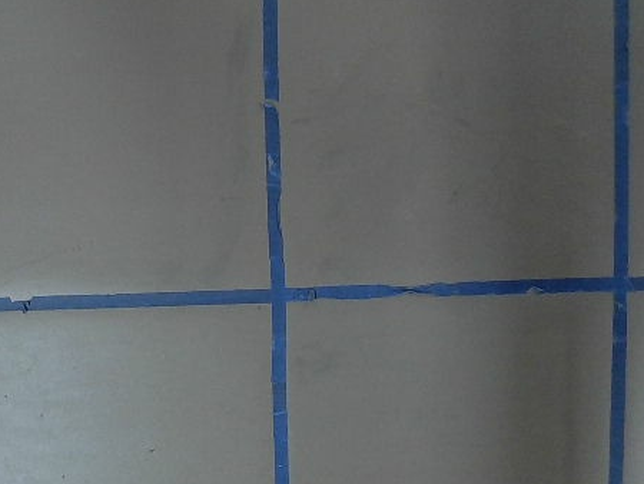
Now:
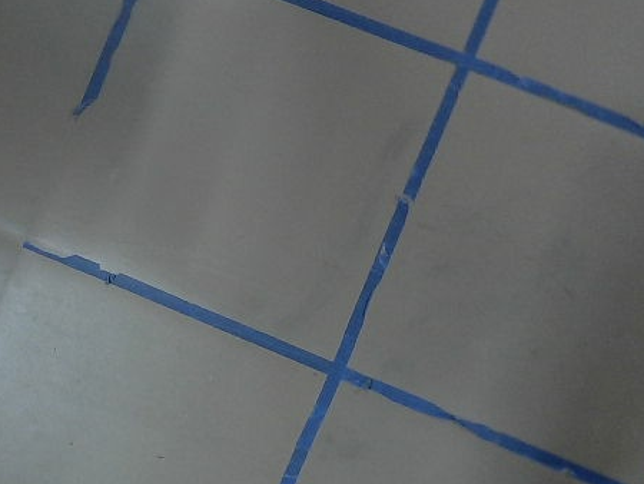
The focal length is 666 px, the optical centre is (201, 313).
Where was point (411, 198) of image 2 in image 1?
[275, 99]
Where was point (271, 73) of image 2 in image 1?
[87, 38]
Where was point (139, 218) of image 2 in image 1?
[26, 235]
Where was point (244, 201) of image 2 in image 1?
[118, 174]
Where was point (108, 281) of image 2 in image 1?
[25, 309]
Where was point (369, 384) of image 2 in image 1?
[315, 293]
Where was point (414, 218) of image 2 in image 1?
[285, 117]
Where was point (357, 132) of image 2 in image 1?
[195, 58]
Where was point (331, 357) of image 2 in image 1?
[267, 285]
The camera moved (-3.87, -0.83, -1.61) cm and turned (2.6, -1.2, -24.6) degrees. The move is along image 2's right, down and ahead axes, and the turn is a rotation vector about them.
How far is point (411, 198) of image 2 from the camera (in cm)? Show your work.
In image 1: (275, 99)
Lens distortion: small
With the camera's turn undone = (275, 99) rotated by (-2.6, 1.2, 24.6) degrees = (363, 183)
Shift in x = 363 - 411 = -48 px
Pixels from centre = 363 - 201 = 162 px
Depth = (focal length × move right - pixels from centre × move ahead) / shift = (666 × (-3.87) - 162 × (-1.61)) / (-48) = (-2577.42 - (-260.82)) / (-48) = -2316.6 / (-48) = 48.3 cm
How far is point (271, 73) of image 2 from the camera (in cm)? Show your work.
In image 1: (87, 38)
Lens distortion: small
With the camera's turn undone = (87, 38) rotated by (-2.6, 1.2, 24.6) degrees = (219, 53)
Shift in x = 219 - 271 = -52 px
Pixels from centre = 219 - 201 = 18 px
Depth = (focal length × move right - pixels from centre × move ahead) / shift = (666 × (-3.87) - 18 × (-1.61)) / (-52) = (-2577.42 - (-28.98)) / (-52) = -2548.44 / (-52) = 49.0 cm
